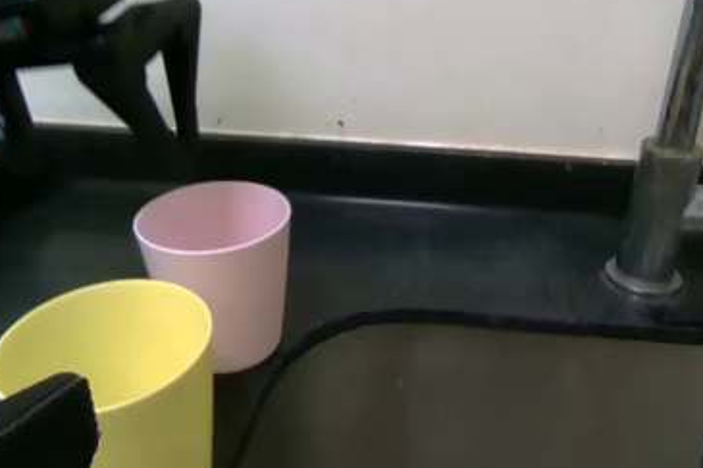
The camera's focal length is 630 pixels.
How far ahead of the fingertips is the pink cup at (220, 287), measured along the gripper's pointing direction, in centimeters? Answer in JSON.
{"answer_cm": 16.9}

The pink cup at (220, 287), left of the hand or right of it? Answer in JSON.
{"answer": "left"}

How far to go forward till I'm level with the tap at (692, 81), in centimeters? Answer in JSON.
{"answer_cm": 27.6}

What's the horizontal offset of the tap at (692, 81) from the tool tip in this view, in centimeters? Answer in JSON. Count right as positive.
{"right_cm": 15.8}

